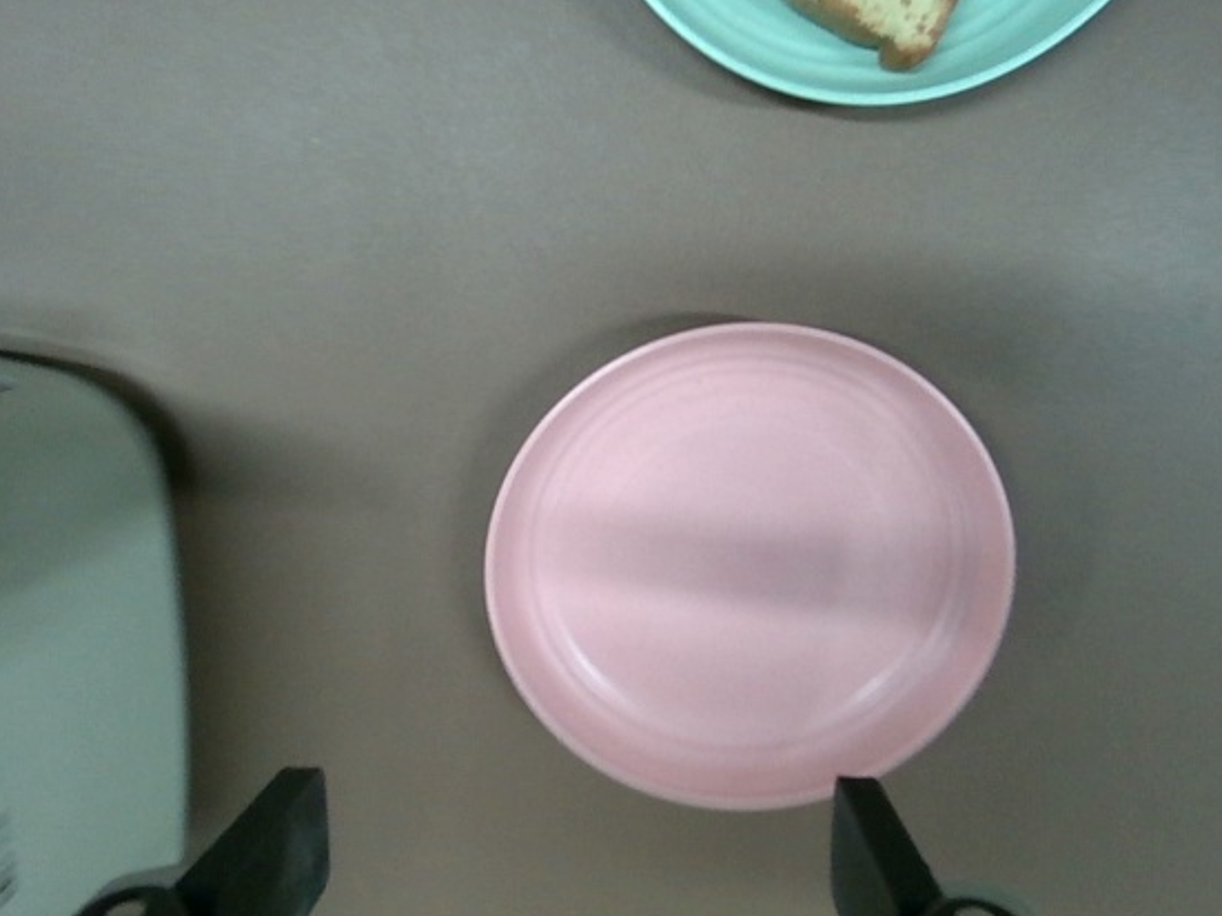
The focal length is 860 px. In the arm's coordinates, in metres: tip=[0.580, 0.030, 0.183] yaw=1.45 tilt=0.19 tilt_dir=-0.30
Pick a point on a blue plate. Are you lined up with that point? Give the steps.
Blue plate: pixel (1023, 1)
Going straight down, the gripper lands at: (624, 524)
Gap right in the image ≈ 0.134 m
Gap up in the image ≈ 0.181 m
Image right, in the arm's axes = (cos(yaw), sin(yaw)) = (cos(1.45), sin(1.45)) = (0.121, 0.993)
Image up, in the arm's axes = (-sin(yaw), cos(yaw)) = (-0.993, 0.121)
Move = gap right × image right + gap up × image up = 0.134 × (0.121, 0.993) + 0.181 × (-0.993, 0.121) = (-0.164, 0.155) m
Target = tip + move = (0.580, 0.030) + (-0.164, 0.155) = (0.416, 0.185) m
Distance to move = √((-0.164)² + 0.155²) = 0.226 m
Lined up (within 0.02 m)? 0.226 ≥ 0.02, so no
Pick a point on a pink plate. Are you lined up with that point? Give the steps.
Pink plate: pixel (748, 560)
Going straight down, the gripper lands at: (624, 524)
Gap right in the image ≈ 0.050 m
Gap up in the image ≈ -0.016 m
Image right, in the arm's axes = (cos(yaw), sin(yaw)) = (cos(1.45), sin(1.45)) = (0.121, 0.993)
Image up, in the arm's axes = (-sin(yaw), cos(yaw)) = (-0.993, 0.121)
Move = gap right × image right + gap up × image up = 0.050 × (0.121, 0.993) + (-0.016) × (-0.993, 0.121) = (0.022, 0.048) m
Target = tip + move = (0.580, 0.030) + (0.022, 0.048) = (0.602, 0.078) m
Distance to move = √(0.022² + 0.048²) = 0.053 m
Lined up (within 0.02 m)? 0.053 ≥ 0.02, so no
